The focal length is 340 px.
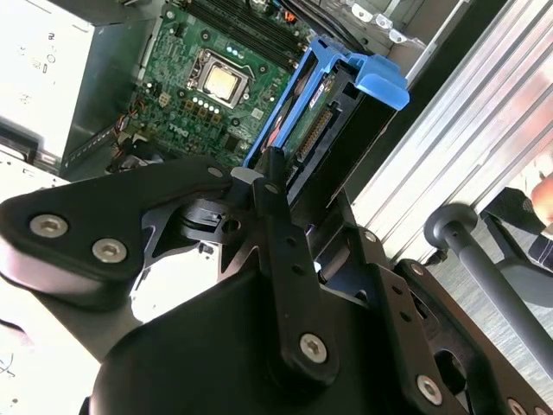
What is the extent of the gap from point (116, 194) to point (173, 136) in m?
0.39

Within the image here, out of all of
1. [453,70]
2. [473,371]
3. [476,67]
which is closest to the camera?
[473,371]

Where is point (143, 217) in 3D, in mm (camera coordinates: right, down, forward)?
(-32, 3, 84)

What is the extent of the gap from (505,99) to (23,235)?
0.53 meters

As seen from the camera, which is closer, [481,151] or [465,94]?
[465,94]

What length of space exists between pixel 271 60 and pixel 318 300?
373 millimetres

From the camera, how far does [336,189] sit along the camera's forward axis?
14.2 cm

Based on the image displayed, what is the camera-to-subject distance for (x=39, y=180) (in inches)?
12.39

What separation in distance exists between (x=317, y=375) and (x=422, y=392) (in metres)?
0.02

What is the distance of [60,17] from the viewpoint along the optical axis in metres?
0.26

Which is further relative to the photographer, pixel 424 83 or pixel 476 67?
pixel 476 67

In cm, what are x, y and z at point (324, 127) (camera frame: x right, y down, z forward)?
(1.9, -3.1, 13.6)

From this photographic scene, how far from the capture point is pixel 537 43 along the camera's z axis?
0.41 m

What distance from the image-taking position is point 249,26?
381mm

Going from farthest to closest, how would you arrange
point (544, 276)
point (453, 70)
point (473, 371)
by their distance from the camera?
point (544, 276) > point (453, 70) > point (473, 371)

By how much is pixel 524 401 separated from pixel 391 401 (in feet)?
0.13

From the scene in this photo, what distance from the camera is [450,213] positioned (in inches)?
20.37

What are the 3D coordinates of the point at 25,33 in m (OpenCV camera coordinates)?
(-0.196, -0.135, 0.265)

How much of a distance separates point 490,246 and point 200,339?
1.58 meters

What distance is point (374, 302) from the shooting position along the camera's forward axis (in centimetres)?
9.2

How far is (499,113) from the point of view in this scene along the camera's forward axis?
1.467 ft

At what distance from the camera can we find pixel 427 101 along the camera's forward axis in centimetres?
27.1
